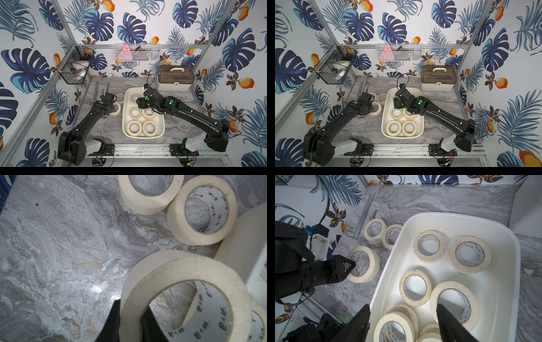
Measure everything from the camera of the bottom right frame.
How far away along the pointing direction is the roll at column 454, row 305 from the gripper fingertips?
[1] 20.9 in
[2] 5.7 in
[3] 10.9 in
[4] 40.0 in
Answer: 2
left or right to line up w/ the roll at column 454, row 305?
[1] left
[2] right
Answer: 2
